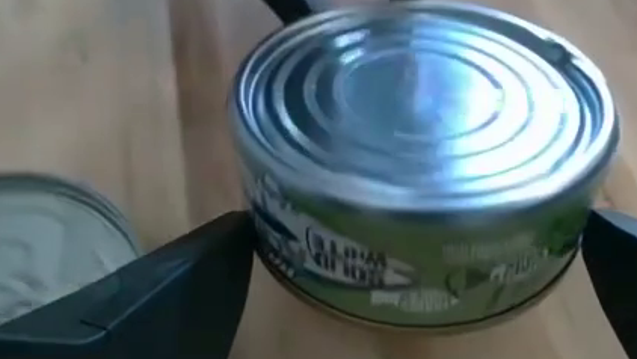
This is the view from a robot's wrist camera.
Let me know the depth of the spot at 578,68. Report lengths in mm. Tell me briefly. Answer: The spot at 578,68 sits 96 mm from the camera.
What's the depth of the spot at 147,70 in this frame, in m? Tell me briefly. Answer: Measured from the camera, the spot at 147,70 is 0.182 m away.
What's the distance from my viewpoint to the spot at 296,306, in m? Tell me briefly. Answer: Measured from the camera, the spot at 296,306 is 0.139 m away.
